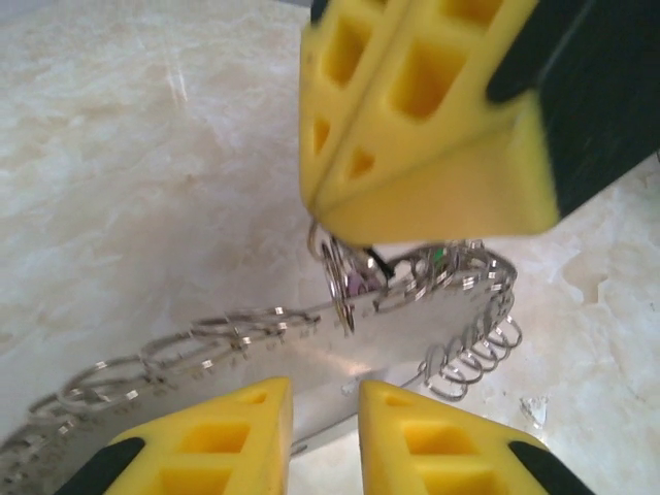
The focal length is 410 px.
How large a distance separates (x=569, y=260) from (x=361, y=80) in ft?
0.892

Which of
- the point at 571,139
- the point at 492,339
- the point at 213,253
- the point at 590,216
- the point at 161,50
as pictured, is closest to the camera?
the point at 571,139

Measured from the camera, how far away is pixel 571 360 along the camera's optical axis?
8.95 inches

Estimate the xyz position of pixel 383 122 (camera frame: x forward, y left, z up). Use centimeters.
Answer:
(6.1, -0.9, 1.9)

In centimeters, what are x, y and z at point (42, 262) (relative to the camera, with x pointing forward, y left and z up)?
(24.7, 17.2, -0.7)

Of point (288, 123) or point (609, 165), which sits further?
point (288, 123)

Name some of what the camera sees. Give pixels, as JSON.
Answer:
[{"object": "keyring", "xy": [300, 334]}]

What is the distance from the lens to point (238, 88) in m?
0.401

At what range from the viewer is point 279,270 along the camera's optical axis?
10.06 inches

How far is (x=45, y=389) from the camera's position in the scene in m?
0.197

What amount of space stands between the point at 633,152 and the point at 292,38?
49.1 centimetres

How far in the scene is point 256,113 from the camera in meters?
0.371

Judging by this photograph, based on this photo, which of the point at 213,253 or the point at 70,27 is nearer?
the point at 213,253

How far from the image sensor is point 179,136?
0.341m

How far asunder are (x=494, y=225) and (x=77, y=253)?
0.262 m

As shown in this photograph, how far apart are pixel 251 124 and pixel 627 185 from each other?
12.92 inches

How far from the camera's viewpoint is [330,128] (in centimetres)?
6.9

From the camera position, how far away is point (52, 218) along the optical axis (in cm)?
27.1
